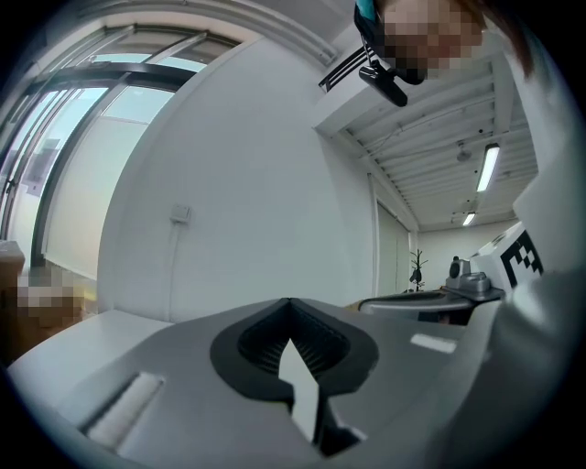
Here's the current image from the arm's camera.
Looking through the camera, the surface at (x=338, y=151) is about 139.9 centimeters away.
In terms of distance to the camera, between the surface at (x=183, y=159) and the surface at (x=313, y=216) the larger belongs to the surface at (x=313, y=216).
In this photo, of the surface at (x=353, y=157) and the surface at (x=210, y=127), the one closer to the camera is the surface at (x=210, y=127).
Between the surface at (x=309, y=239) and the surface at (x=357, y=239), the one that comes first in depth is the surface at (x=309, y=239).
